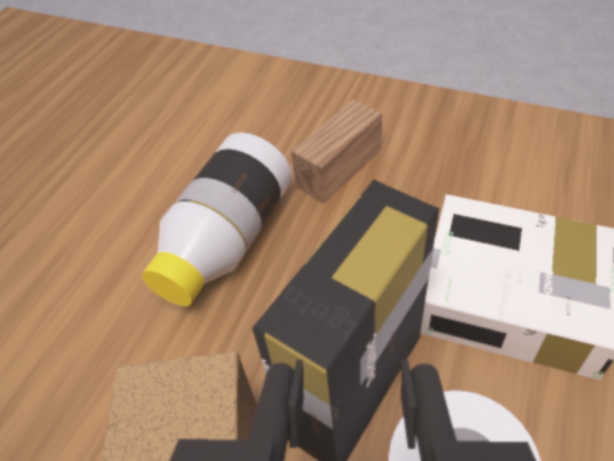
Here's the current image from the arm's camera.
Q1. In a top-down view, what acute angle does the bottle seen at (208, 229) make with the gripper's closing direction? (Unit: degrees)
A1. 68

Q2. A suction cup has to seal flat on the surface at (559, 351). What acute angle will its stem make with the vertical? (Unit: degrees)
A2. 90

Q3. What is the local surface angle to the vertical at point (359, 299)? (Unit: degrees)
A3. 90

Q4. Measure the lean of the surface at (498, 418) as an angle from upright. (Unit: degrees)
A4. 90

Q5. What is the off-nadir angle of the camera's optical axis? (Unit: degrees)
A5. 38

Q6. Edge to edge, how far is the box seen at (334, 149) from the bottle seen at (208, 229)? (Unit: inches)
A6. 0.3

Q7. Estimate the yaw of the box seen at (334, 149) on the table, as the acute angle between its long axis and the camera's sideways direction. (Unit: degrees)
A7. 49

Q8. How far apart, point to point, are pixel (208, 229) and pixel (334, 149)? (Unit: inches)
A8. 3.8

